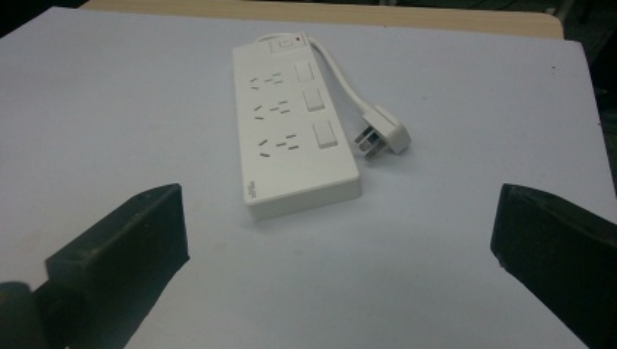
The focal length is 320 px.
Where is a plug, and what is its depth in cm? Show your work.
Pixel: (386, 134)
Edges: (359, 145), (399, 122)
Size in the image = √((399 − 359)² + (145 − 122)²) = 46 px
Real size ≈ 3.7 cm
Distance = focal length × real size / size in the image = 320 × 3.7 / 46 = 25.7 cm
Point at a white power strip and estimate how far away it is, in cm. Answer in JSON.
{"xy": [300, 176], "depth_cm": 23.2}
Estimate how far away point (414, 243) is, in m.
0.21
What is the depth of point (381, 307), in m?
0.19
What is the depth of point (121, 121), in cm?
34.0
